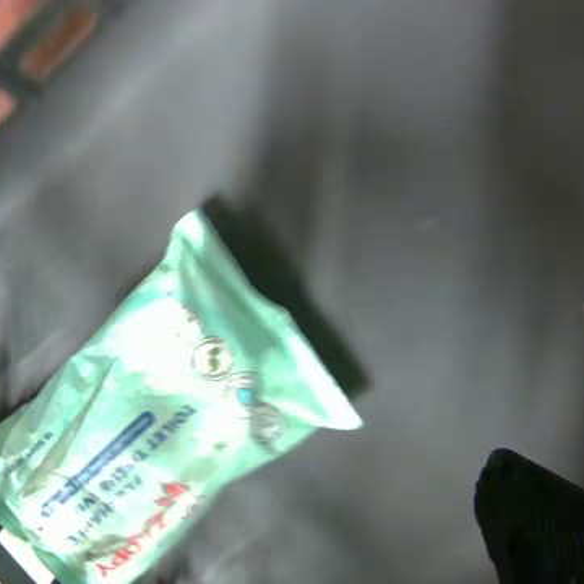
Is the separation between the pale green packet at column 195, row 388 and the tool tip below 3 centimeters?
no
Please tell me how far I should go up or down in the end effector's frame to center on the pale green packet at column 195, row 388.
down by 2.9 centimeters
